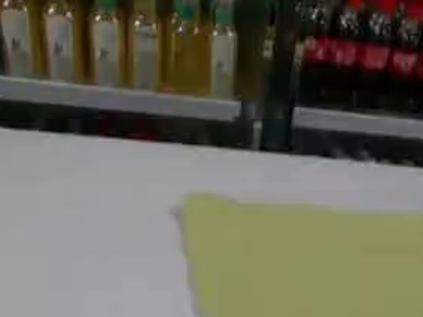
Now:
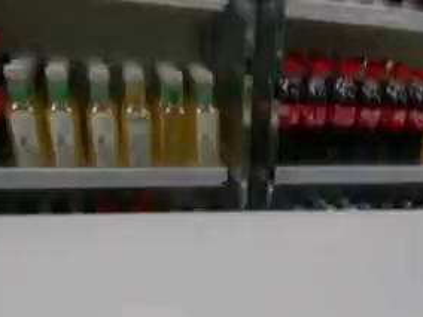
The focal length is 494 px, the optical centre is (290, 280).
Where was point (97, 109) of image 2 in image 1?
[101, 17]
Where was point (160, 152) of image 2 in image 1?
[168, 75]
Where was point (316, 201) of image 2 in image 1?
[334, 150]
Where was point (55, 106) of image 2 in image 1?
[54, 8]
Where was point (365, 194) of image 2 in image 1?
[387, 147]
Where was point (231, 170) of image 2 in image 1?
[245, 105]
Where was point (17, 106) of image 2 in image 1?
[9, 3]
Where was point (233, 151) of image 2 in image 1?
[249, 84]
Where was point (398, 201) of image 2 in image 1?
[421, 159]
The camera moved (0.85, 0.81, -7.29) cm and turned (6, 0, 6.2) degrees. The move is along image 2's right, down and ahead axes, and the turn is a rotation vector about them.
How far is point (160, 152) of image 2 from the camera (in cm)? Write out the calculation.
In image 1: (168, 75)
Lens distortion: small
With the camera's turn undone = (168, 75) rotated by (-6, 0, -6.2) degrees = (154, 147)
Parallax in x = 154 − 160 = -6 px, too small to triangulate
Estimated depth ≈ 108.2 cm
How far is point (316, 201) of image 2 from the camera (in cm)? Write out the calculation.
In image 1: (334, 150)
Lens distortion: small
With the camera's turn undone = (334, 150) rotated by (-6, 0, -6.2) degrees = (322, 200)
Parallax in x = 322 − 316 = 6 px, too small to triangulate
Estimated depth ≈ 137.0 cm
